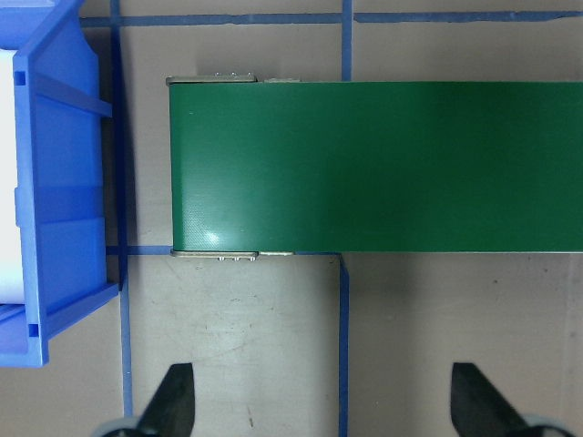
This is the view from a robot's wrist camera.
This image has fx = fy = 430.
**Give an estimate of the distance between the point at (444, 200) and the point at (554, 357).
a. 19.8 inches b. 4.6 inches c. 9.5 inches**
c. 9.5 inches

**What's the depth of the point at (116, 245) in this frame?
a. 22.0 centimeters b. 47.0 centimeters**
b. 47.0 centimeters

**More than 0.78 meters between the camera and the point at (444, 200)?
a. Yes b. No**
b. No

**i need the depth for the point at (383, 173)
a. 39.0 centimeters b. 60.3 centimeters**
a. 39.0 centimeters

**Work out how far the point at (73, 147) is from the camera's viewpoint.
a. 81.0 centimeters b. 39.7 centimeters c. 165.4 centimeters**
b. 39.7 centimeters

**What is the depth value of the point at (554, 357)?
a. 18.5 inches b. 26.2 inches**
a. 18.5 inches

